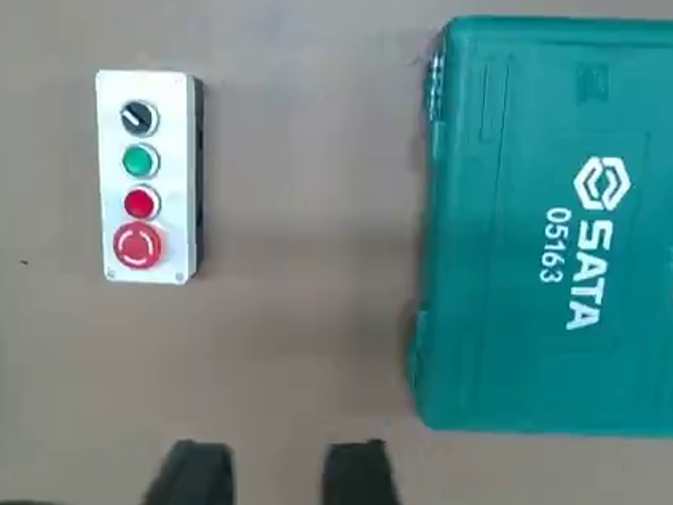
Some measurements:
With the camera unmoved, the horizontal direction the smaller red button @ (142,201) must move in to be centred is right.
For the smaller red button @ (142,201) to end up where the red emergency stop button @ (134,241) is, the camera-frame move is 0.6 cm to the left, 3.2 cm down and 0.3 cm back.
